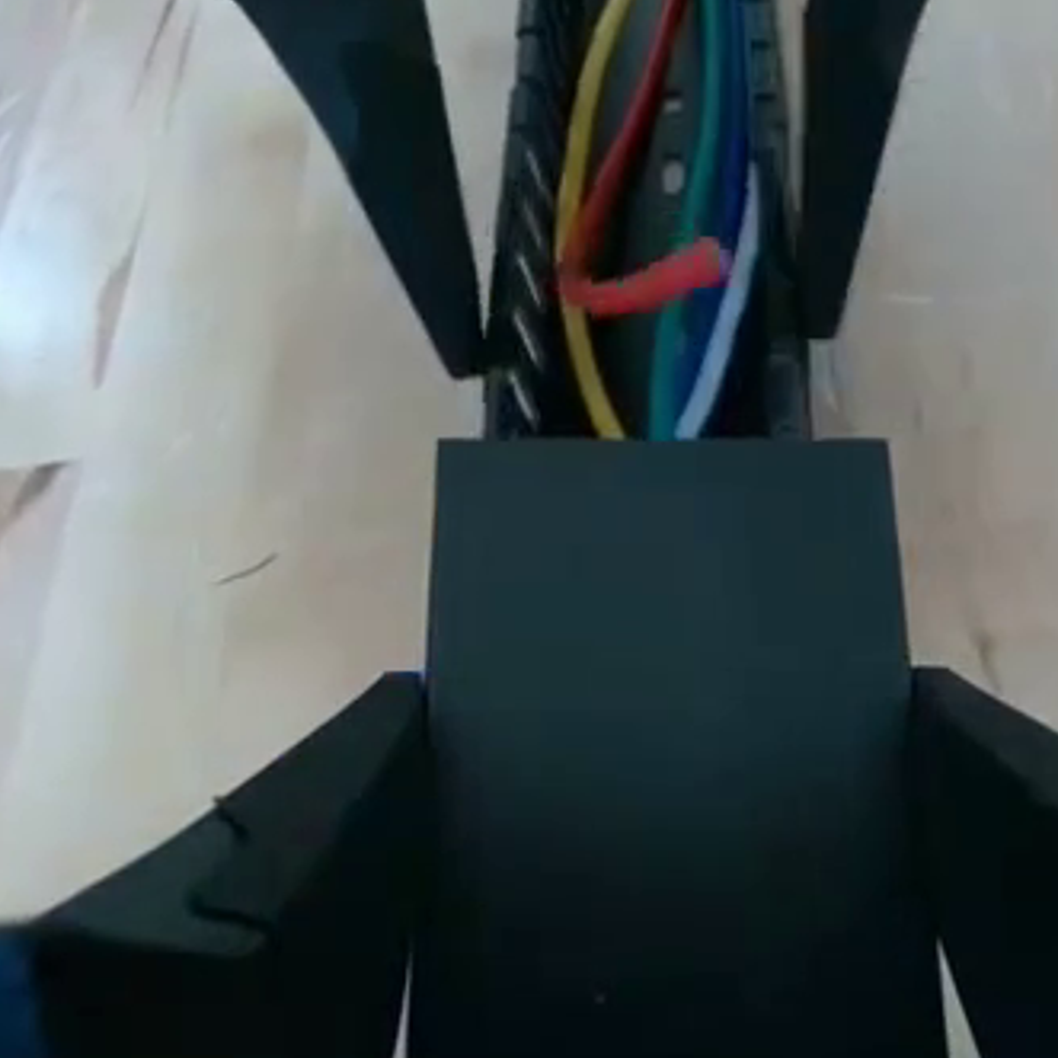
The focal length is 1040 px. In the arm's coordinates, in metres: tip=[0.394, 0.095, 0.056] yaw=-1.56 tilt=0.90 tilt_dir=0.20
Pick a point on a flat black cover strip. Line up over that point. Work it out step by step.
Flat black cover strip: at (660, 717)
Where the gripper would land: (683, 728)
Error right in the picture: about 0.000 m
Error up in the picture: about -0.003 m
Picture right, in the arm's axes = (cos(yaw), sin(yaw)) = (cos(-1.56), sin(-1.56)) = (0.011, -1.000)
Picture up, in the arm's axes = (-sin(yaw), cos(yaw)) = (1.000, 0.011)
Move = error right * picture right + error up * picture up = 0.000 * (0.011, -1.000) + (-0.003) * (1.000, 0.011) = (-0.003, 0.000) m
Target = tip + move = (0.394, 0.095) + (-0.003, 0.000) = (0.391, 0.095) m
Distance to move = sqrt((-0.003)^2 + 0.000^2) = 0.003 m
Already lined up (within 0.02 m)? 0.003 < 0.02, so yes
